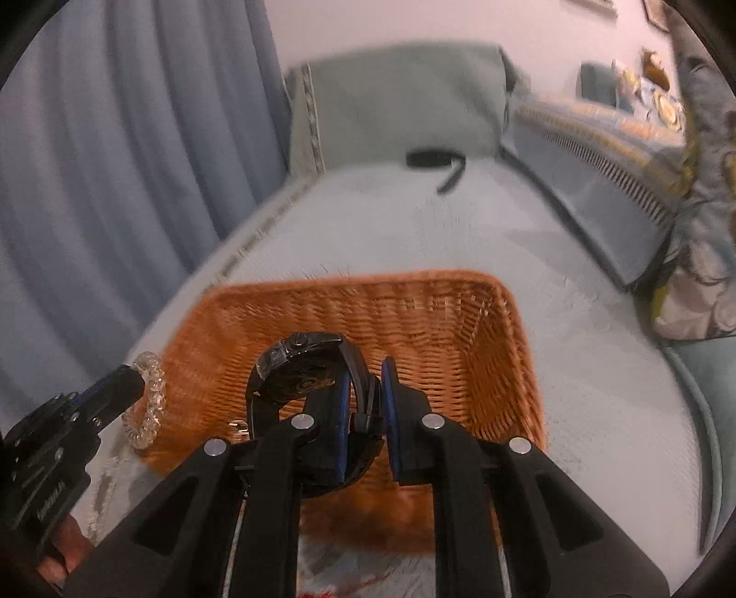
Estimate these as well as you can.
Question: If you measured from the camera, would the black wristwatch located at x=299, y=368 or the point at x=357, y=164 be closer?
A) the black wristwatch located at x=299, y=368
B) the point at x=357, y=164
Answer: A) the black wristwatch located at x=299, y=368

Question: Compare the depth of the point at x=550, y=454 and the point at x=426, y=416. Which is farther?
A) the point at x=550, y=454
B) the point at x=426, y=416
Answer: A) the point at x=550, y=454

Question: Compute the depth of the point at x=351, y=95 in camera coordinates.
A) 1308 mm
B) 782 mm
C) 468 mm
Answer: B) 782 mm

Question: Work out how far the black wristwatch located at x=299, y=368 is from the point at x=278, y=92.
A) 281 mm
B) 734 mm
C) 1186 mm
D) 455 mm
Answer: C) 1186 mm

Question: Figure out whether the point at x=429, y=362 or the point at x=278, y=92 is nearer the camera.
A) the point at x=278, y=92
B) the point at x=429, y=362
Answer: B) the point at x=429, y=362

Question: quick q: the point at x=408, y=383 under 500 mm from the cam?
A) No
B) Yes
Answer: B) Yes

